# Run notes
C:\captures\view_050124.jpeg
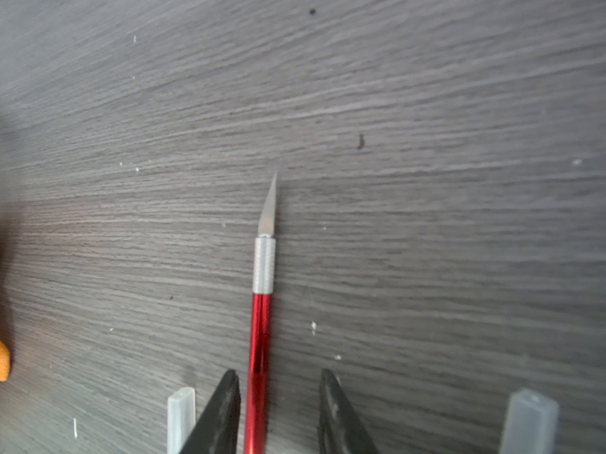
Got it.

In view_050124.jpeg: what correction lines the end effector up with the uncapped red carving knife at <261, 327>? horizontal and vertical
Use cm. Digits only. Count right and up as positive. -0.9, 1.1
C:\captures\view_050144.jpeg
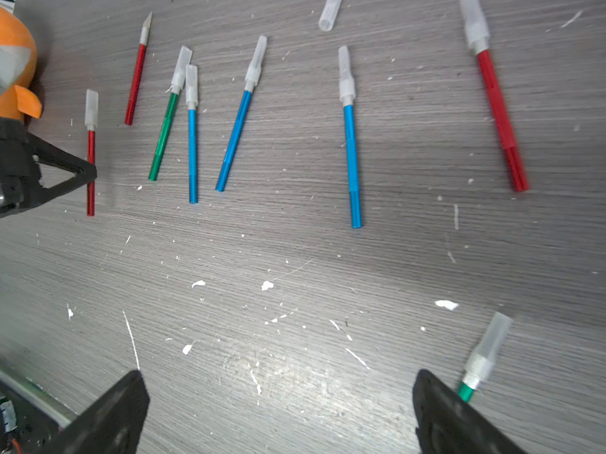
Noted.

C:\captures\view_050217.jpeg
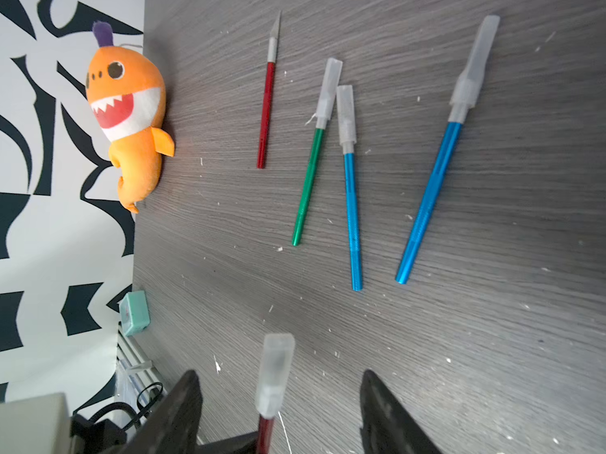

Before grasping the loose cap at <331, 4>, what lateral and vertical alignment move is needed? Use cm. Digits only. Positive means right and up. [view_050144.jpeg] 3.9, 14.5
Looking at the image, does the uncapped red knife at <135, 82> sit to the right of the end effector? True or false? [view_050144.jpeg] False.
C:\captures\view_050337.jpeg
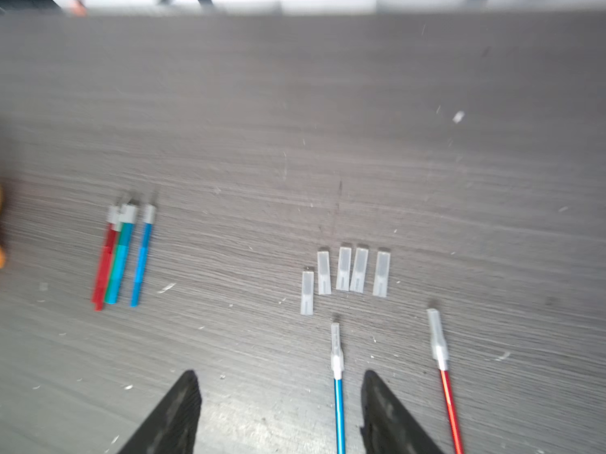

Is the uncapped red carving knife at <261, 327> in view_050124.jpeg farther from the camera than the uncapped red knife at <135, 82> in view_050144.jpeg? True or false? False.
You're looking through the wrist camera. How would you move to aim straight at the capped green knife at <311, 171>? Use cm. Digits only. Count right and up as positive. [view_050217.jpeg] 2.0, 2.4
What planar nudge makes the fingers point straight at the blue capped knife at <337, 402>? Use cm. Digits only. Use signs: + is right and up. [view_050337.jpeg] 5.1, -17.6
